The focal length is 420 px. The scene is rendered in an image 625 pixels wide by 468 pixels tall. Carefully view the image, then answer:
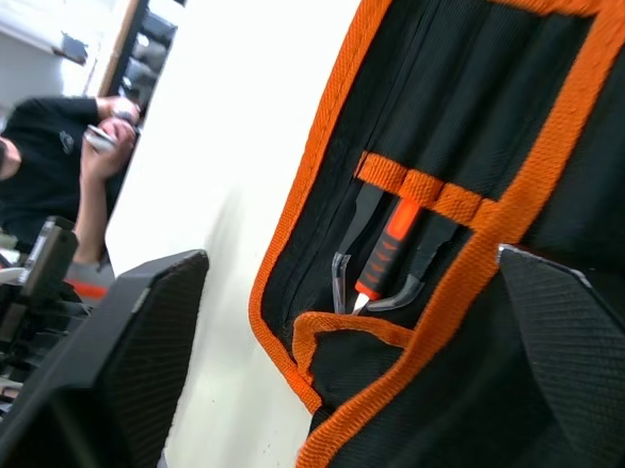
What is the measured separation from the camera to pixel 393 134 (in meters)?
0.144

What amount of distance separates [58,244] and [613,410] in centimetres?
25.8

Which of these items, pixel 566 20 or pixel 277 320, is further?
pixel 277 320

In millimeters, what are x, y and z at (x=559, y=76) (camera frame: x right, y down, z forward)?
(64, -41, 106)

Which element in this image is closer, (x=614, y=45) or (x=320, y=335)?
(x=614, y=45)

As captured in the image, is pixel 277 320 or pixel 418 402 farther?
pixel 277 320

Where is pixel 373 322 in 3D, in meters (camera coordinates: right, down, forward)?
(0.020, 0.028, 0.135)

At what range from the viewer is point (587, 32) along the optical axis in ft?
0.334

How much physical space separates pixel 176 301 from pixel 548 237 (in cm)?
8.5

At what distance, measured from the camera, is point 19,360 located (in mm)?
216

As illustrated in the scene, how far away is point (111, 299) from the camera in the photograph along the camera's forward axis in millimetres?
71

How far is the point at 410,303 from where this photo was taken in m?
0.131

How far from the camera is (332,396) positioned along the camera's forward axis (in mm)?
146

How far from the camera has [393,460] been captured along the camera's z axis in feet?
0.366

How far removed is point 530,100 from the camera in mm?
112

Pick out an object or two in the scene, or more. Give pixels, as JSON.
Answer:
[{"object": "person", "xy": [48, 181]}]

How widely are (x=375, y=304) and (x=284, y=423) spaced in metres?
0.083
